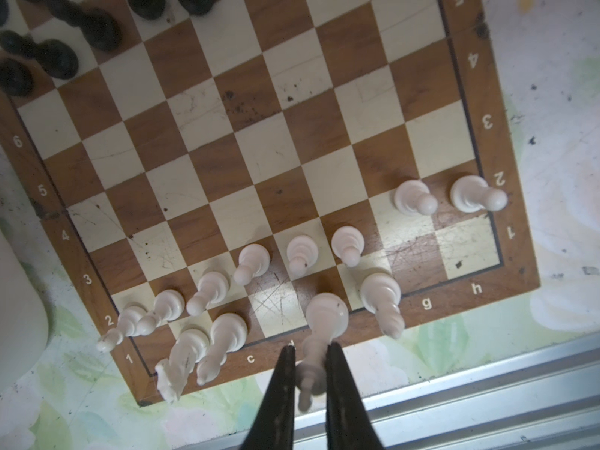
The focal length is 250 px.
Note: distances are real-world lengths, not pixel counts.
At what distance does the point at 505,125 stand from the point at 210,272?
157 millimetres

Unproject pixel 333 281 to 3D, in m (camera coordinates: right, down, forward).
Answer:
(0.018, 0.028, 0.133)

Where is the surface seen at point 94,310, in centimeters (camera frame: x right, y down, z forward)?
(-11.9, 4.7, 15.6)

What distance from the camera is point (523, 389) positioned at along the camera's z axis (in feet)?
0.50

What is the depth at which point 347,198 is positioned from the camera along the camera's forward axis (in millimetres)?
123

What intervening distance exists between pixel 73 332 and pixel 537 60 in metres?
0.31

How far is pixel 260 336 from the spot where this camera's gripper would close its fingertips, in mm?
57

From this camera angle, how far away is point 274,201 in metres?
0.13

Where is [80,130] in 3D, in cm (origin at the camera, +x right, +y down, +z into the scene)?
(-11.1, -4.5, 13.3)

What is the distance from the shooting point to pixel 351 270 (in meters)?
0.13

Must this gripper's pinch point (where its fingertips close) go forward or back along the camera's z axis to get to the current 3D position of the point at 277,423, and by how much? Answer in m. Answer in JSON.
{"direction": "back", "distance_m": 0.033}

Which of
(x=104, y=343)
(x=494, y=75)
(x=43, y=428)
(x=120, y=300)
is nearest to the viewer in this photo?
(x=494, y=75)

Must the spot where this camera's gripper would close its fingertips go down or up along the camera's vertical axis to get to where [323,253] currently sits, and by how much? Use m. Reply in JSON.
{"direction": "up", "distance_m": 0.034}

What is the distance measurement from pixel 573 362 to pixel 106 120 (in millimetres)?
289

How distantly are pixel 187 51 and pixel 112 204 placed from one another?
0.273 ft

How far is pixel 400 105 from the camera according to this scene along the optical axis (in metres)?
0.11

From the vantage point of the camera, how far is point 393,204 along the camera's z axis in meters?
0.12

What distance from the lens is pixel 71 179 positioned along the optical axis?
139 mm

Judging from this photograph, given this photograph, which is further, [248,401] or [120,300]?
[248,401]

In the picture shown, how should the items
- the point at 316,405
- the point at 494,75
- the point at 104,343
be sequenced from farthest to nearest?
the point at 316,405 → the point at 104,343 → the point at 494,75

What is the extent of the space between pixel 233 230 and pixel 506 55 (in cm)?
15.6

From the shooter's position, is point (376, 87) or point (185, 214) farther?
point (185, 214)

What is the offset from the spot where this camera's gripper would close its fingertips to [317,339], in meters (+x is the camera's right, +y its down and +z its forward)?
(0.003, -0.007, 0.003)

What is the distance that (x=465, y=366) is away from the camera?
0.15 meters

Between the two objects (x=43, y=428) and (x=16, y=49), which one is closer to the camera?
(x=16, y=49)

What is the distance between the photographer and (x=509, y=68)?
115 mm

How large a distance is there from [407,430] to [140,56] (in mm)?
254
